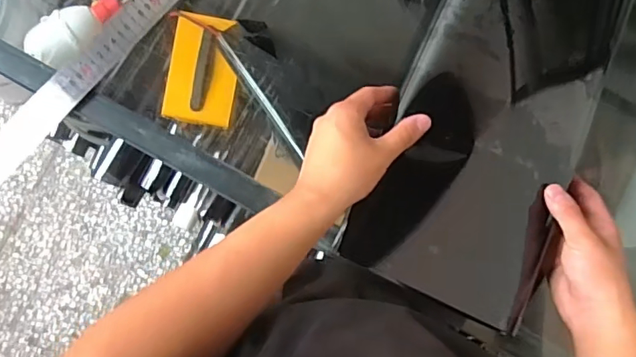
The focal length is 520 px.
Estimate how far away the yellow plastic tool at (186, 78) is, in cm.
104.5
